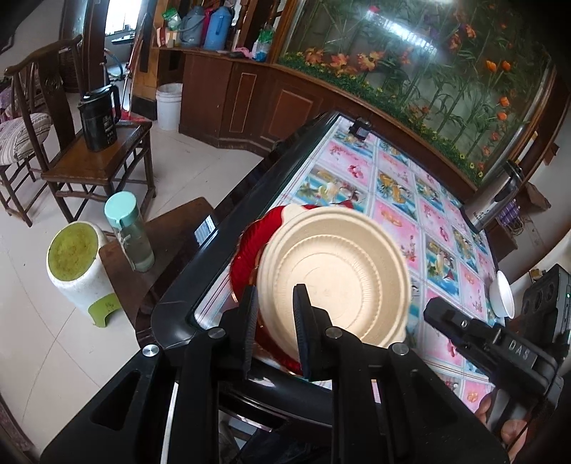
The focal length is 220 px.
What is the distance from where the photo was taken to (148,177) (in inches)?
40.35

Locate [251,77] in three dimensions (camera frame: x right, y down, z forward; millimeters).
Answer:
(-149, -1030, 1180)

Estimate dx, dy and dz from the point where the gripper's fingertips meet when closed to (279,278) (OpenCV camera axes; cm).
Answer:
(0.4, 0.0, 3.7)

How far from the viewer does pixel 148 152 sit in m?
0.911

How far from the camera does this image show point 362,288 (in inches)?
6.93

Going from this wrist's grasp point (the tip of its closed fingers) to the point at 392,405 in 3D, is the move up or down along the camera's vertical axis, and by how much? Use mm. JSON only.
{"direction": "down", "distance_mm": 20}

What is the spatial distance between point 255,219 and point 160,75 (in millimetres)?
1968

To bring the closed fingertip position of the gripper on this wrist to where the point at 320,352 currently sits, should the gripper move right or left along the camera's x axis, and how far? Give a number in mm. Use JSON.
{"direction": "right", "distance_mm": 17}

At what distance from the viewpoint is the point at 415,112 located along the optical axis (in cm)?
104.3

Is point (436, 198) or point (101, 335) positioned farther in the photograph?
point (101, 335)

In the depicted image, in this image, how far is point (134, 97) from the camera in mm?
1499

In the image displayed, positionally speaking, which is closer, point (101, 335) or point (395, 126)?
point (101, 335)

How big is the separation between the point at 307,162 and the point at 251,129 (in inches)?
51.62

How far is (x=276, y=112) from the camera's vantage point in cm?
137.4

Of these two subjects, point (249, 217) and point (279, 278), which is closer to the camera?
point (279, 278)

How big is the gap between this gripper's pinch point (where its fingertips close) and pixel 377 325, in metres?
0.098

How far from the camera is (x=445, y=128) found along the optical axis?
3.310 ft

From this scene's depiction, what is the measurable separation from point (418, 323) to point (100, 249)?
2.313ft

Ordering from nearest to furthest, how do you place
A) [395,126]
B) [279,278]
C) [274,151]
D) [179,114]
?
[279,278], [274,151], [395,126], [179,114]

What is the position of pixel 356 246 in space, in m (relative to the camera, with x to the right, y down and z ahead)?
(0.074, 0.011, 0.190)

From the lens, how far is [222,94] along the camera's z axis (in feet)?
4.093

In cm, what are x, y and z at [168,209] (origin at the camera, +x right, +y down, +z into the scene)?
(-59.5, -13.9, 113.8)

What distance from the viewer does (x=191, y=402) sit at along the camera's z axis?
0.045m

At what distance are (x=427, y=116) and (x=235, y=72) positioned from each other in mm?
1278

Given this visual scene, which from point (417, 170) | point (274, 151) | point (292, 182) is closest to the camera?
point (292, 182)

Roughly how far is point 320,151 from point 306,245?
1.129 feet

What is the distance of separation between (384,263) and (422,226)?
1.117 ft
